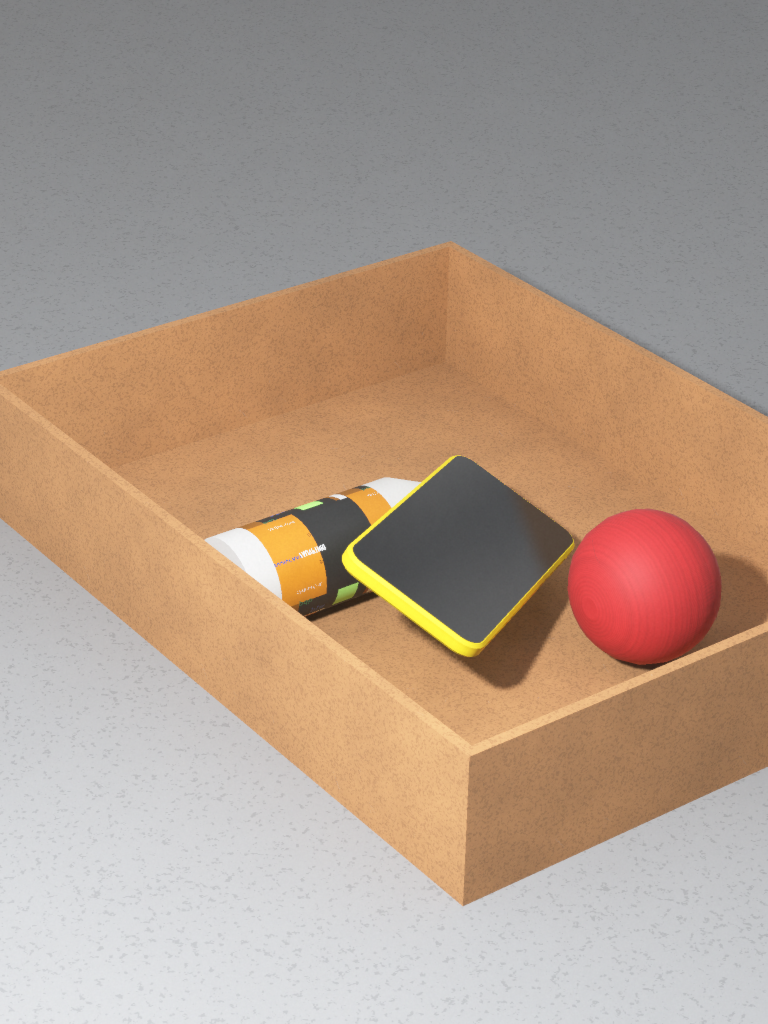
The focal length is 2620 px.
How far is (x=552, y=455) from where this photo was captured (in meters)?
1.405

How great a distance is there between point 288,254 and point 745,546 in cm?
42.9

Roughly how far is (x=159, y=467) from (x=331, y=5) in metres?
0.756

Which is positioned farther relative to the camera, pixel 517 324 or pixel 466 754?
pixel 517 324

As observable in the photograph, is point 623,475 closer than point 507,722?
No

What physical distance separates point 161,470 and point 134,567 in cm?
15.8

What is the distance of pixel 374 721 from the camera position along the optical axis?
3.578ft

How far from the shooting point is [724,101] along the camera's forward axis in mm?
1876

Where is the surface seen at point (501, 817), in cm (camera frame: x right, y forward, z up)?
(4.8, 106.6, -12.4)

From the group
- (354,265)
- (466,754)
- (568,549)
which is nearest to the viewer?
(466,754)

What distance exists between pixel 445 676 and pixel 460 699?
2.0 cm

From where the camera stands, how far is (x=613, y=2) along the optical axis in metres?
2.058

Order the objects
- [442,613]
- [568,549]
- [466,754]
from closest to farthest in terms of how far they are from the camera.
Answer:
[466,754]
[442,613]
[568,549]

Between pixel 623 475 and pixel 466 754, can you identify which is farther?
pixel 623 475

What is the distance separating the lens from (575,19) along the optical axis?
2.022m

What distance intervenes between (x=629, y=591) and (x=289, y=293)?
1.031 feet

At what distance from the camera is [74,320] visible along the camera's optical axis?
5.066 ft

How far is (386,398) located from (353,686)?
0.388m

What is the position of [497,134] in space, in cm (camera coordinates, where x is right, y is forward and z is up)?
(7.9, 181.2, 26.1)

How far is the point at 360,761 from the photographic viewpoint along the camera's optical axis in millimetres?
1110

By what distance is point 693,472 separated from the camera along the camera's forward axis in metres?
1.345

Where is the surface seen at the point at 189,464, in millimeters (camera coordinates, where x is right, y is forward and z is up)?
(-103, 1389, 25)

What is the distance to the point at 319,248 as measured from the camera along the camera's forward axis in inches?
64.58
